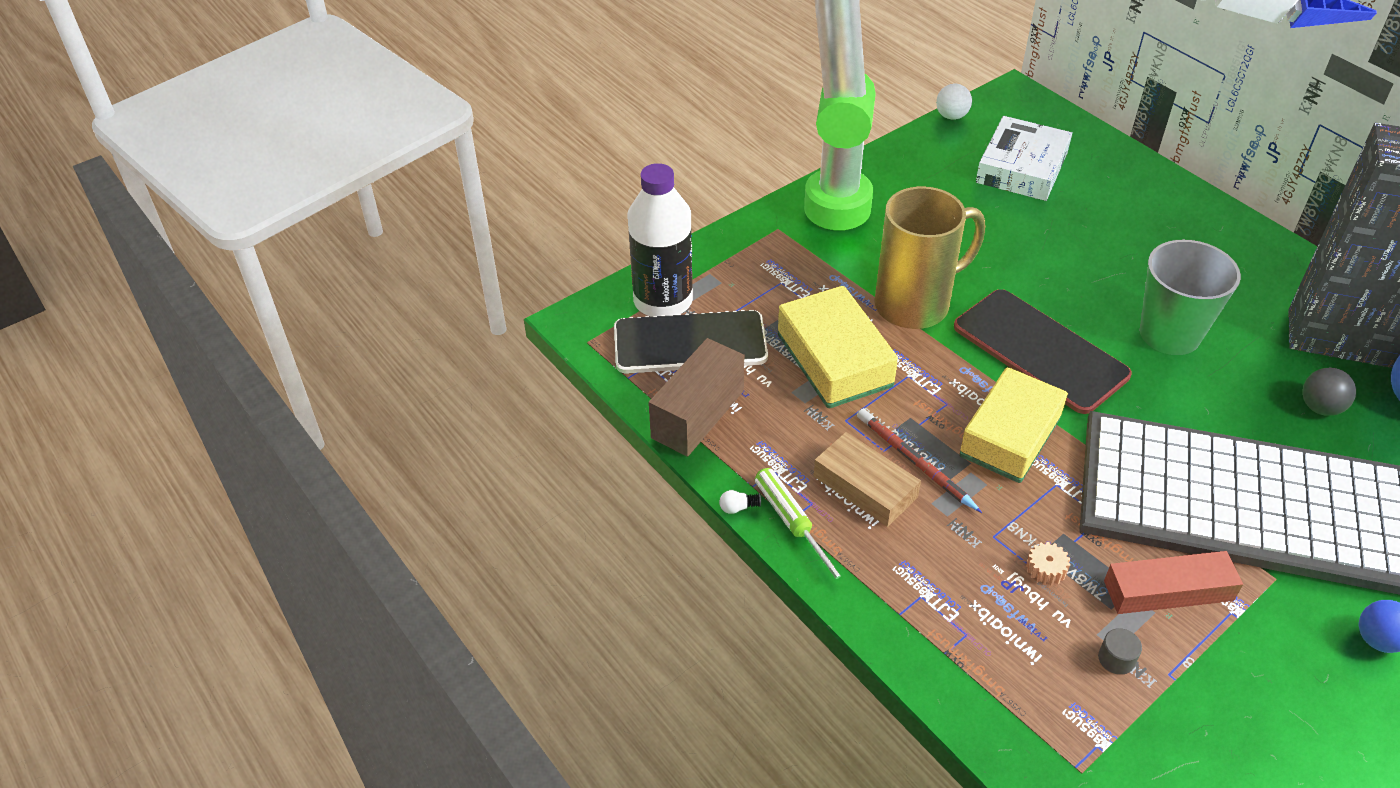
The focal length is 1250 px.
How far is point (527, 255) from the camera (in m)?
2.366
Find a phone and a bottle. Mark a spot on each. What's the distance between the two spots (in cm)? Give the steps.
Phone: pixel (1043, 349), depth ≈ 117.8 cm
Bottle: pixel (660, 245), depth ≈ 115.4 cm
Offset in the image plane ≈ 37.1 cm
Depth offset = 117.8 - 115.4 = 2.4 cm
Distance = sqrt(offset in the image plane^2 + depth offset^2) = sqrt(37.1^2 + 2.4^2) = 37.2 cm
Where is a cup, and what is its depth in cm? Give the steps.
Location: (1179, 312)
Edge pixels: (1146, 342), (1210, 245)
Size in pixels = sqrt((1210 - 1146)^2 + (342 - 245)^2) = 116 px
True size ≈ 10.5 cm
Depth = focal length * true size / size in pixels = 1250 * 10.5 / 116 = 113.1 cm
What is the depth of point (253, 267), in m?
1.754
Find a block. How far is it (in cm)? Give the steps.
Location: (867, 478)
Edge pixels: (825, 451), (908, 506)
Size in pixels = sqrt((908 - 825)^2 + (506 - 451)^2) = 100 px
True size ≈ 8.5 cm
Depth = focal length * true size / size in pixels = 1250 * 8.5 / 100 = 106.2 cm
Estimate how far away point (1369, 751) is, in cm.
91.0
